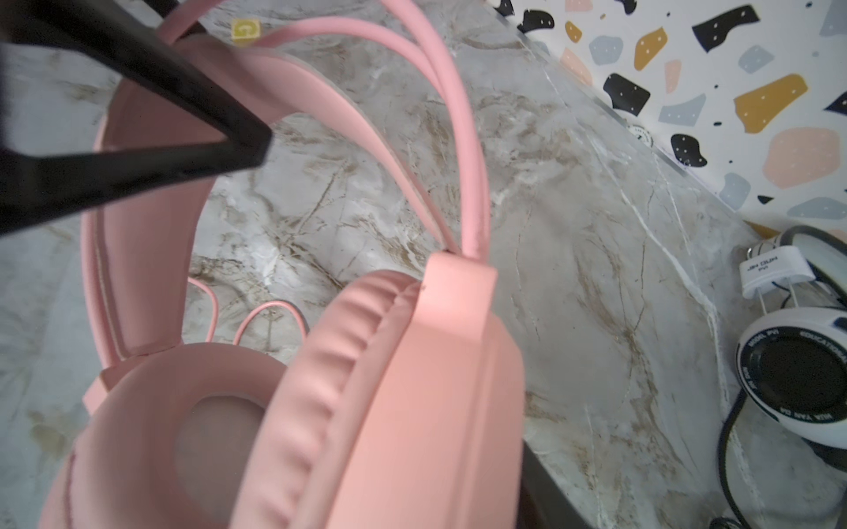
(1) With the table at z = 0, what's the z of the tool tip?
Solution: About 16.9 cm.
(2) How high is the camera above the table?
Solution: About 27.4 cm.
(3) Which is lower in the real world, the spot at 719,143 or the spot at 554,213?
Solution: The spot at 554,213.
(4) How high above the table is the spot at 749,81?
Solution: About 7.7 cm.
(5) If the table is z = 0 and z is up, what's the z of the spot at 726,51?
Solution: About 8.3 cm.
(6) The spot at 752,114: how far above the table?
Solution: About 5.9 cm.
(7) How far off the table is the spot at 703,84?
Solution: About 5.4 cm.
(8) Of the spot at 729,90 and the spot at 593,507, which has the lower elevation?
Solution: The spot at 593,507.
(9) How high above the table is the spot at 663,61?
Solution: About 4.9 cm.
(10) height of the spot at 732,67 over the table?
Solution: About 7.7 cm.
